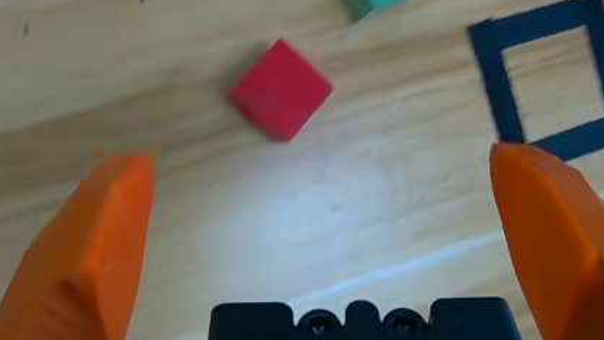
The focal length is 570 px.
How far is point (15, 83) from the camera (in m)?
0.316
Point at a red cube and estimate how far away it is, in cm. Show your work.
Pixel: (280, 90)
Endpoints: (254, 121), (308, 64)
Span in the image = √((308 - 254)² + (121 - 64)²) = 79 px
Actual span ≈ 4.1 cm
Depth = focal length · actual span / span in the image = 570 · 4.1 / 79 = 29.6 cm
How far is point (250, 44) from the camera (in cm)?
33.9
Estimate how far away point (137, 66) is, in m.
0.328
